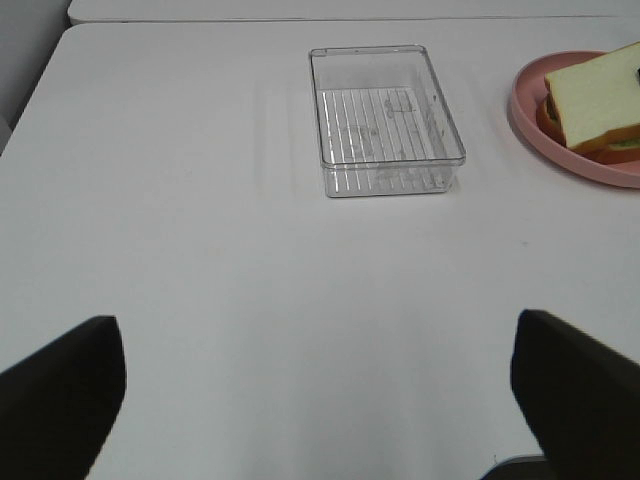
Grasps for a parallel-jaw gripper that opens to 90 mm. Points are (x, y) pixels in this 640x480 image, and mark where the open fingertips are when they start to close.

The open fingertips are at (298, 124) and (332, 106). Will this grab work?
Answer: No

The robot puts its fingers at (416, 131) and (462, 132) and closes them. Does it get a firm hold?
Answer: Yes

